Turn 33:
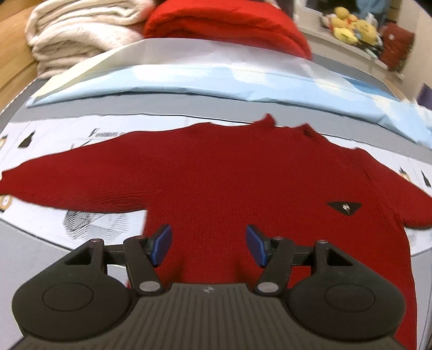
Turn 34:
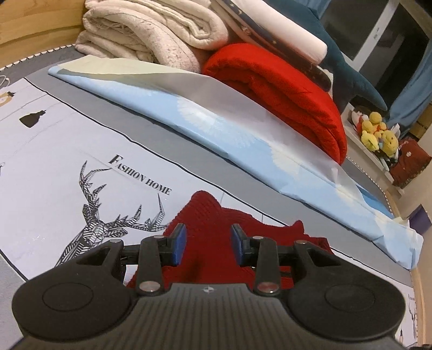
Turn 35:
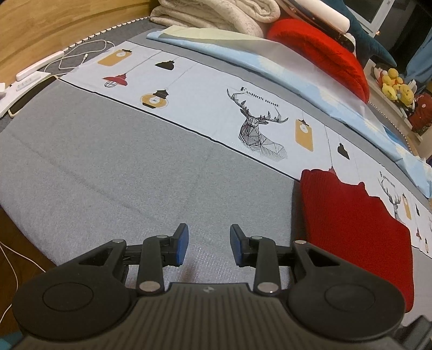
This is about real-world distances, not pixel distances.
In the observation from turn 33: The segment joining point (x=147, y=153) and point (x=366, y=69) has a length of 140.4 centimeters.
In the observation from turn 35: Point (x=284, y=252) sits 9.1 centimeters from the camera.
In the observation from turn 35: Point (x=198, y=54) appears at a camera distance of 61.9 centimeters.
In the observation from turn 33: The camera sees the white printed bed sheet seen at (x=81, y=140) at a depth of 37.4 centimeters.
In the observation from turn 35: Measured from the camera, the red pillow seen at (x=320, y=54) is 61.8 centimeters away.
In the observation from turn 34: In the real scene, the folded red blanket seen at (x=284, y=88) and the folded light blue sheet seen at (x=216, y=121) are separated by 21.1 centimeters, point to point.
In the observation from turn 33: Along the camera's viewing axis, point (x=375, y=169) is 34.7 centimeters out.
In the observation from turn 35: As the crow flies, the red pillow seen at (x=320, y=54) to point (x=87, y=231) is 95.1 centimeters.
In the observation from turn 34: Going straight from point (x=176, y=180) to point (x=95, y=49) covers 63.0 centimeters.
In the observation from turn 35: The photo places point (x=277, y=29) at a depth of 63.2 centimeters.
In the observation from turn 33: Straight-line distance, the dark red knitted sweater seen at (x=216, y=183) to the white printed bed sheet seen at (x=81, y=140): 31.8 centimeters.
